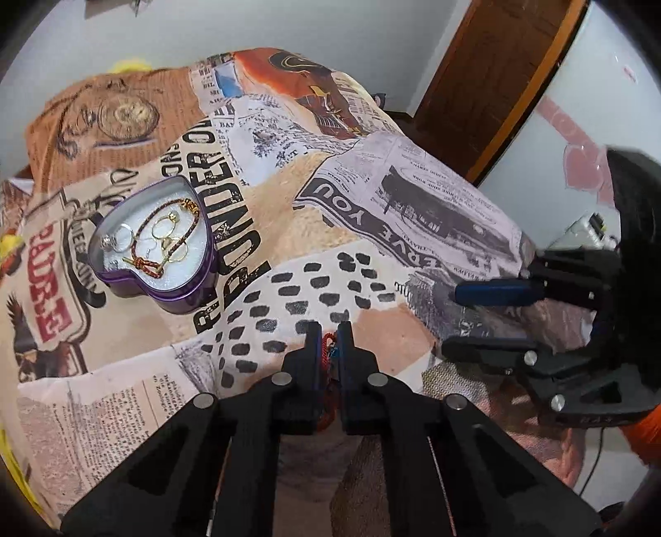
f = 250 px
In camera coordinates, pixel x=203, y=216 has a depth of 162 mm.
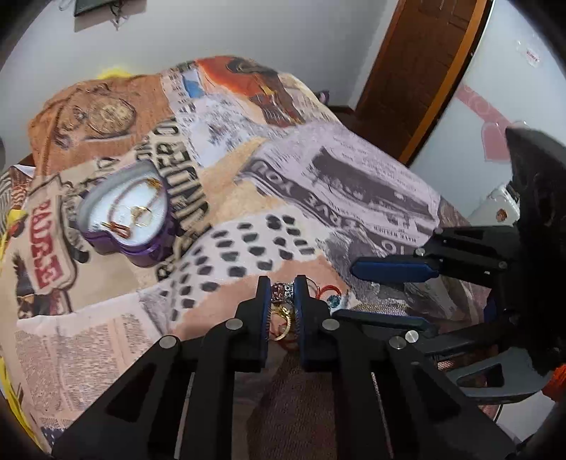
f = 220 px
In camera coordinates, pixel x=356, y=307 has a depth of 128 mm.
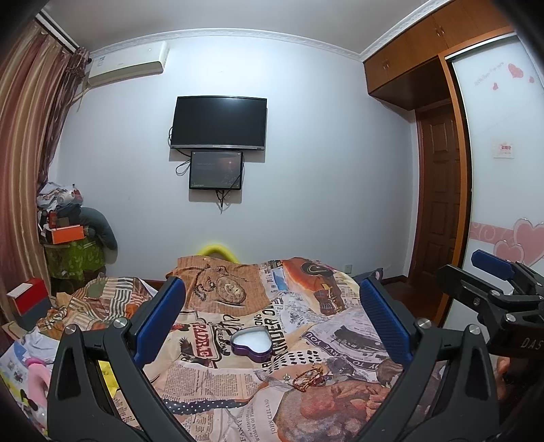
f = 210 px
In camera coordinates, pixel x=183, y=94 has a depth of 1399 mm.
